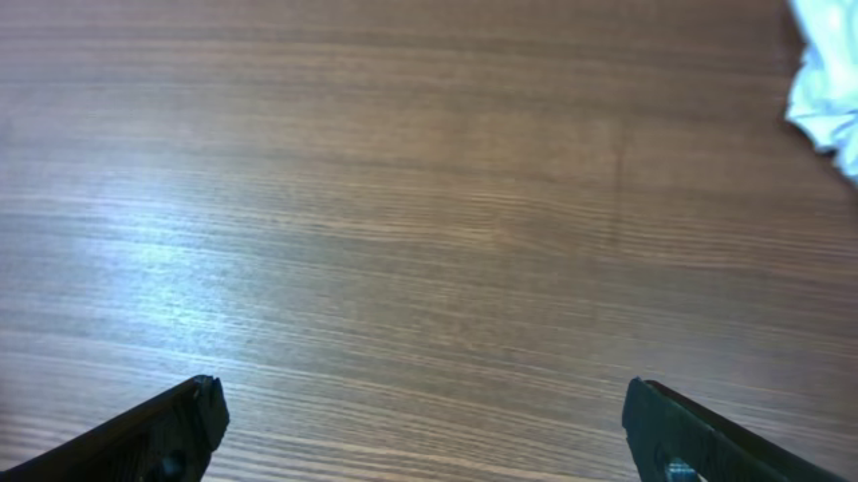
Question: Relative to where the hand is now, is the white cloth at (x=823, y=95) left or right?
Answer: The white cloth at (x=823, y=95)? right.

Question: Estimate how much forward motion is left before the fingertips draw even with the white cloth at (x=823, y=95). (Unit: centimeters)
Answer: Estimated 21.9 cm.

